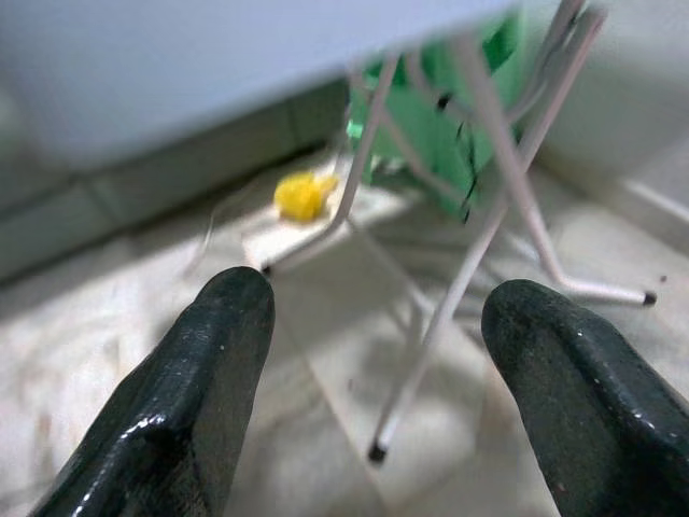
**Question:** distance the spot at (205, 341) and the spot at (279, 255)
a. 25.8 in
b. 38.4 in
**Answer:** b. 38.4 in

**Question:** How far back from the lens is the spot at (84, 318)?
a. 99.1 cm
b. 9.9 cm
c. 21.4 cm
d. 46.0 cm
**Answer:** a. 99.1 cm

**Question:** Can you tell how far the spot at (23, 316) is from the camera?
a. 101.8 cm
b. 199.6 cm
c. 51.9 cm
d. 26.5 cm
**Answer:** a. 101.8 cm

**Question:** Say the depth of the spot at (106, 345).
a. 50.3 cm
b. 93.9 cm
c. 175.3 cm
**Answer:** b. 93.9 cm

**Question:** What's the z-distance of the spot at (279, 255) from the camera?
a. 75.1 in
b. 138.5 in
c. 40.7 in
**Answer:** c. 40.7 in

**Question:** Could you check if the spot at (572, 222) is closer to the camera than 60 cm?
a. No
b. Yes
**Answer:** a. No

